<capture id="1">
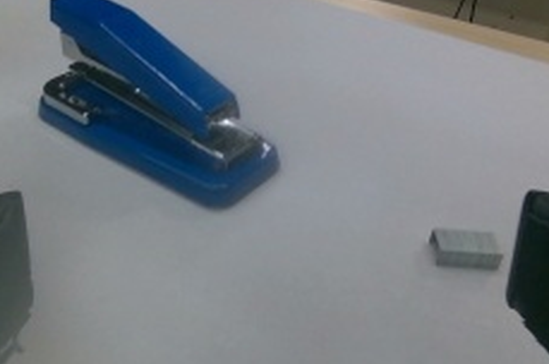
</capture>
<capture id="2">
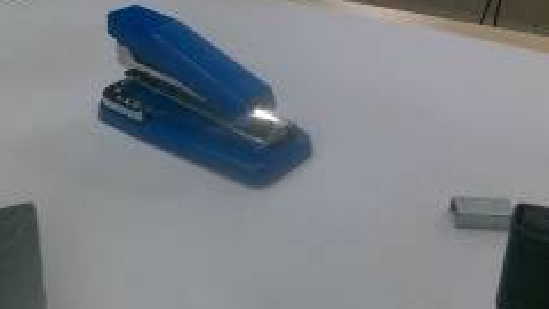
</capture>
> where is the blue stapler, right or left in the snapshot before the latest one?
left
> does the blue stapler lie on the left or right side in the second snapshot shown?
left
